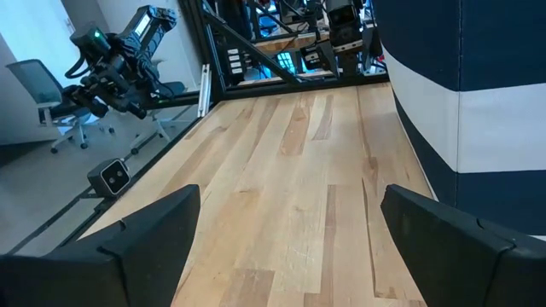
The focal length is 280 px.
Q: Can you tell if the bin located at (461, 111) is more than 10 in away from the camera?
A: no
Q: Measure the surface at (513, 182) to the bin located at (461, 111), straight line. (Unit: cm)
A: 6.7
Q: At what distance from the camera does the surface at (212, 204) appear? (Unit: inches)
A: 16.0
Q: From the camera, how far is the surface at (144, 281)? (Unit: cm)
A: 6.8
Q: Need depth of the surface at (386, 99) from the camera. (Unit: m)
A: 0.599
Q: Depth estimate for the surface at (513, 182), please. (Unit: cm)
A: 19.3
